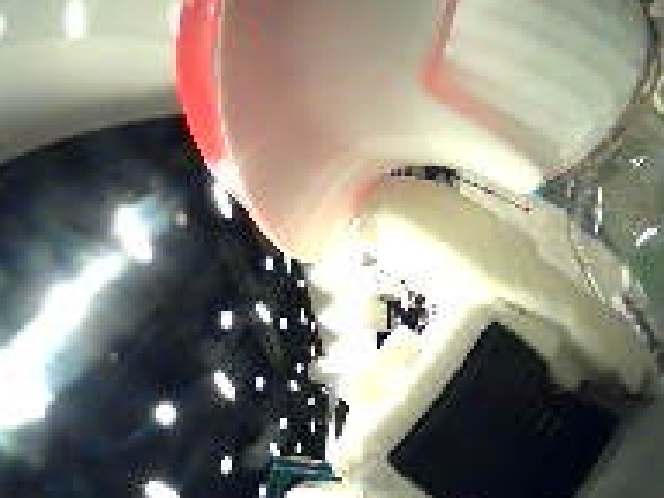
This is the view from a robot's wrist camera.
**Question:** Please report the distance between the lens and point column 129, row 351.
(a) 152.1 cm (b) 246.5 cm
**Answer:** b

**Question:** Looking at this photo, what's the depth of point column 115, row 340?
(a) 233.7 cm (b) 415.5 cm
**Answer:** a

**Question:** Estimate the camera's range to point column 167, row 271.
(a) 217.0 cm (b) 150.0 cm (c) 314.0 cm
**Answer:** c

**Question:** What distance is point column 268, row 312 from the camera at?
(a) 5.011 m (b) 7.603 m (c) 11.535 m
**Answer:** a

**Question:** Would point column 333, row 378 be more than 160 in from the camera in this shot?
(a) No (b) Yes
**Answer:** b

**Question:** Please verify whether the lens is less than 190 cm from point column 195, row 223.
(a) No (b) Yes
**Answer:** a

